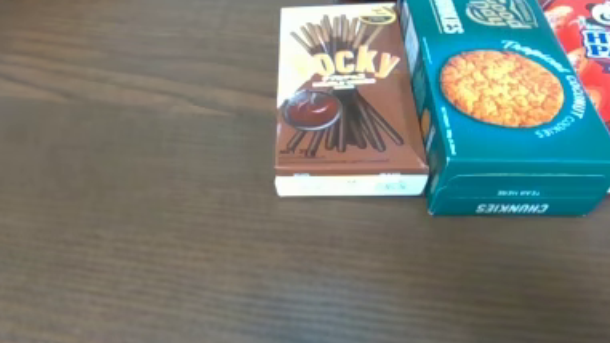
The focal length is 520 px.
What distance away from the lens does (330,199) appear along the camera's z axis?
0.271 meters

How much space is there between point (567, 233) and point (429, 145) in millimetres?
80

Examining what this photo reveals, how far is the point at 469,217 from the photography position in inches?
10.47

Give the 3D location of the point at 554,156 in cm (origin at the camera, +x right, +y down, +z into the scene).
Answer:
(11.0, -0.6, 23.8)

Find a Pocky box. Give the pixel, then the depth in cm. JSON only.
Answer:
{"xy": [348, 95], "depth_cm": 28.7}

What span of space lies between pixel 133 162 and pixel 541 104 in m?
0.211

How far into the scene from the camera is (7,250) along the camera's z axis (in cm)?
24.4

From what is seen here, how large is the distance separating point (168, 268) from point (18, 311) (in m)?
0.070

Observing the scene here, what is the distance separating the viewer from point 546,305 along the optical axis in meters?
0.234

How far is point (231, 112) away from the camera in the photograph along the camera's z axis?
1.036ft

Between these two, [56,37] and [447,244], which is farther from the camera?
[56,37]

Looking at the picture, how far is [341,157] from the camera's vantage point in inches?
10.19

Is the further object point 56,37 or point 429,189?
point 56,37

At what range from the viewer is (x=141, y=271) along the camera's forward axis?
0.783ft

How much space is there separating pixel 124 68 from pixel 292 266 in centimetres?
19.0

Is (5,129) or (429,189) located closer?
(429,189)

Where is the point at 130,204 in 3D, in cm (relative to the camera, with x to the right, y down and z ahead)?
(-9.2, 1.7, 26.6)

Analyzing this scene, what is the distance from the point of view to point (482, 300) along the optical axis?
234 mm
